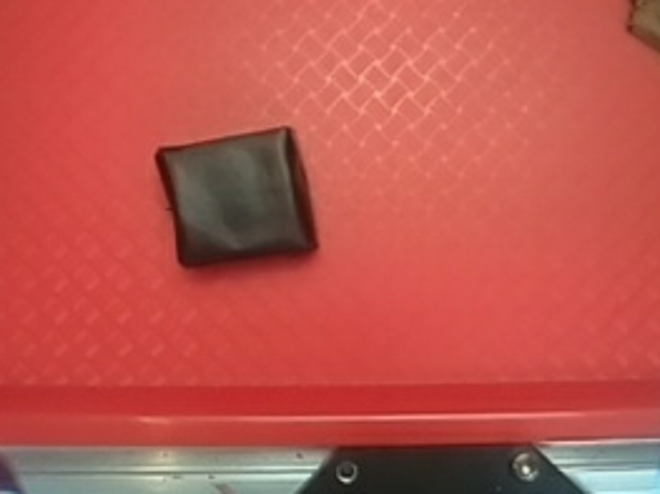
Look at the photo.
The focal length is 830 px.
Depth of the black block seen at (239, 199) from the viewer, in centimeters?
Approx. 28.6 cm.
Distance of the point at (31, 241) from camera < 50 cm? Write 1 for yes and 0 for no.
1
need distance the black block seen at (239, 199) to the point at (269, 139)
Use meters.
Approx. 0.023 m.
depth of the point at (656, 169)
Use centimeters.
Approx. 29.3 cm.
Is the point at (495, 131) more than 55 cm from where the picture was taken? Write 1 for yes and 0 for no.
0
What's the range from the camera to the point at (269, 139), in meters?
Approx. 0.286 m.
